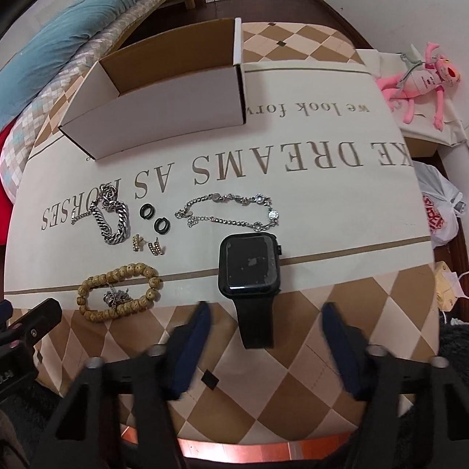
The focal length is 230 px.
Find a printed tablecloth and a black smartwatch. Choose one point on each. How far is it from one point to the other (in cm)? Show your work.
Printed tablecloth: pixel (304, 234), depth ≈ 17.1 cm
Black smartwatch: pixel (249, 266), depth ≈ 12.0 cm
Difference across the image ≈ 4.4 cm
Depth difference = 17.1 - 12.0 = 5.1 cm
Total distance = √(difference across the image² + depth difference²) = √(4.4² + 5.1²) = 6.7 cm
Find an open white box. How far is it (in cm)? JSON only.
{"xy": [158, 95], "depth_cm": 13.2}
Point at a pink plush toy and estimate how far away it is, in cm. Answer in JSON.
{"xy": [417, 84], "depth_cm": 44.5}
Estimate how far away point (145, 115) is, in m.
0.150
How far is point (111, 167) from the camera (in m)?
0.186
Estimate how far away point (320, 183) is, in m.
0.179
